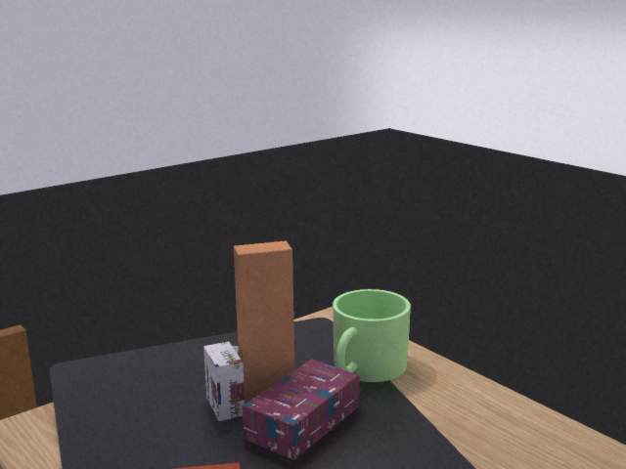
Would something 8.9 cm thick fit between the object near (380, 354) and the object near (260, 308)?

no

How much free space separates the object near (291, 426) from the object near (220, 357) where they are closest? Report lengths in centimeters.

2.8

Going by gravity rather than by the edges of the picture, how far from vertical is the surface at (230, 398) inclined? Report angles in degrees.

0

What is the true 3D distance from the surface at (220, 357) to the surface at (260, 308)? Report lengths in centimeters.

6.9

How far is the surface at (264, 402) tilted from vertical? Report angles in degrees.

90

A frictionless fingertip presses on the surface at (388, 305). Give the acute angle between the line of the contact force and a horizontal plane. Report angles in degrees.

1

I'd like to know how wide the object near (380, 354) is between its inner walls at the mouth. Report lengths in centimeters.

8.5

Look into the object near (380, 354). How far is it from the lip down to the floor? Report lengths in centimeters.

7.7

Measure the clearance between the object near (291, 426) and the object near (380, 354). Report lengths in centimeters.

0.9

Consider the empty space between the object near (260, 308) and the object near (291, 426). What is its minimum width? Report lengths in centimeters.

0.7

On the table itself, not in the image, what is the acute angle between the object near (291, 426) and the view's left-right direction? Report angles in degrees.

55

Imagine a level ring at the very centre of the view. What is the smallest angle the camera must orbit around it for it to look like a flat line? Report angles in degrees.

19

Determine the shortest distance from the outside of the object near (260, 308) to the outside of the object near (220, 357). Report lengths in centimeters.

0.7

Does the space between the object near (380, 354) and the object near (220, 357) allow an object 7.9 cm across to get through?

yes

